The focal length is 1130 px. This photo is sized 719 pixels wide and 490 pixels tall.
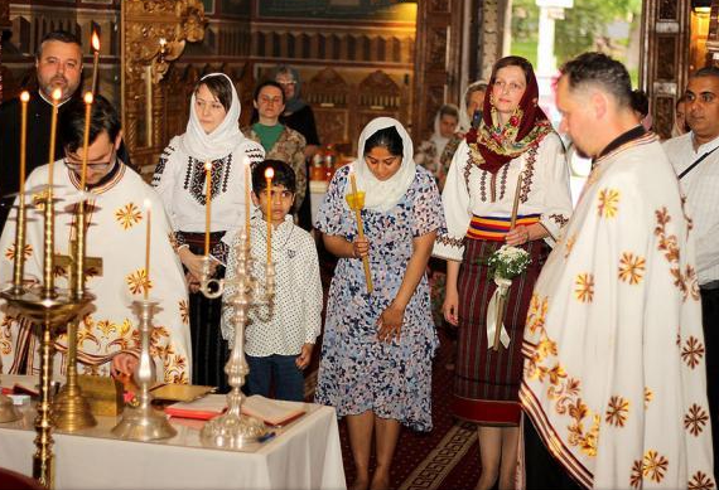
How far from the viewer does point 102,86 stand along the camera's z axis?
8.76m

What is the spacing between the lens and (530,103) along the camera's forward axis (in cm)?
443

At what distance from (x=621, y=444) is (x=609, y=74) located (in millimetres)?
1042

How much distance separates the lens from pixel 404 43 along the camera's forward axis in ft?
43.3

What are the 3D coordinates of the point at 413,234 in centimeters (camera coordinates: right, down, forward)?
(22, -4, 457)

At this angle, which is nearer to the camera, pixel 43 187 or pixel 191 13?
pixel 43 187

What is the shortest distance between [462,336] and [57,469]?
1.94m

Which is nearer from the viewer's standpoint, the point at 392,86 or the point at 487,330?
the point at 487,330

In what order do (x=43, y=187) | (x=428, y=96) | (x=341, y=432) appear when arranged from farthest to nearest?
(x=428, y=96)
(x=341, y=432)
(x=43, y=187)

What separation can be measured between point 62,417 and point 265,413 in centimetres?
56

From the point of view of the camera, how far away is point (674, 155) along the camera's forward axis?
4.88 meters

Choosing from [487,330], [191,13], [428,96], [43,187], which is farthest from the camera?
[428,96]

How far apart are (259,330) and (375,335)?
477 mm

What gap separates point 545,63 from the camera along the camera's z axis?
14.1 m

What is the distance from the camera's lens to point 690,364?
3265 mm

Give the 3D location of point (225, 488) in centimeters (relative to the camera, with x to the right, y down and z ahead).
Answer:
(-35, 63, 291)

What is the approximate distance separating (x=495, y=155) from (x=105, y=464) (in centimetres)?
211

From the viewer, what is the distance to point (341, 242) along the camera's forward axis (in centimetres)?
457

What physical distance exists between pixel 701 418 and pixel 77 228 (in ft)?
6.08

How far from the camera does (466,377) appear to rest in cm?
454

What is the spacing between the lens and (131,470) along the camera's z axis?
300 centimetres

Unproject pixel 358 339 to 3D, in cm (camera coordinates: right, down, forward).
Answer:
(0, 39, 463)

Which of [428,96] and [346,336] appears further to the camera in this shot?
[428,96]
